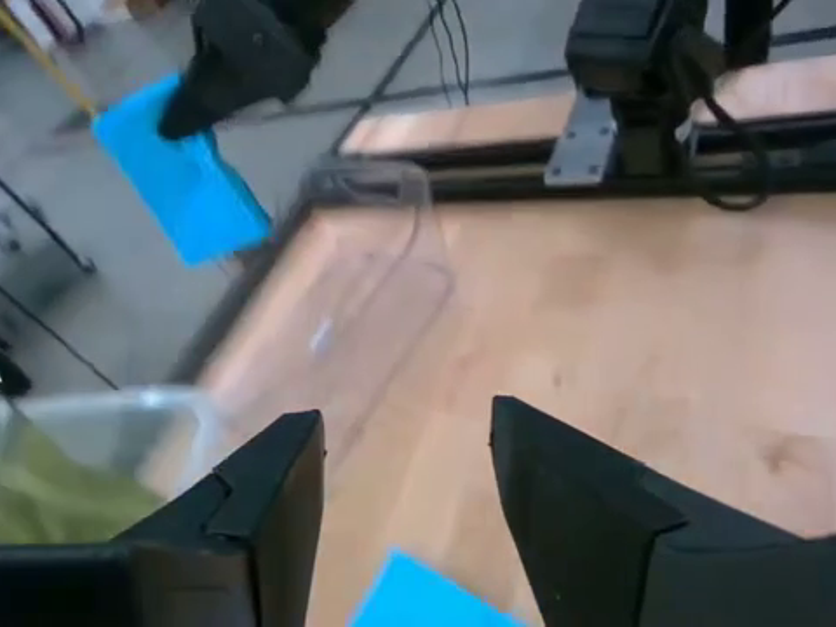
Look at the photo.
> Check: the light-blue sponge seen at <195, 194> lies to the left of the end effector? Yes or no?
Yes
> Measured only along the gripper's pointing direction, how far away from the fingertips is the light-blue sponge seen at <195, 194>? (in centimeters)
23.7
